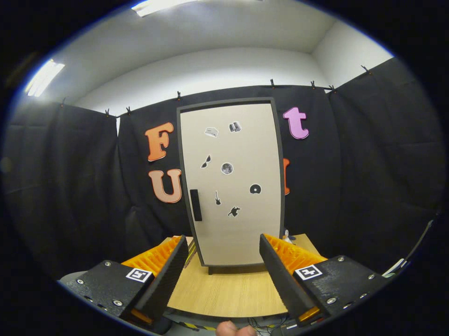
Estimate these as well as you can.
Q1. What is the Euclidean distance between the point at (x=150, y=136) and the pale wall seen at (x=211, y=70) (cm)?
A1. 95.2 centimetres

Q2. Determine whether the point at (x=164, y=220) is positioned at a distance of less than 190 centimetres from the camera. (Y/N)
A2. Y

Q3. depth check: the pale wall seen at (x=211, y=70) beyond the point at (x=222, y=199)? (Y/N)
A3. Y

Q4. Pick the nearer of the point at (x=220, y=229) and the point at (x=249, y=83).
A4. the point at (x=220, y=229)

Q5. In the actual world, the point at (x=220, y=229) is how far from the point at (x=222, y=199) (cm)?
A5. 14.9 centimetres

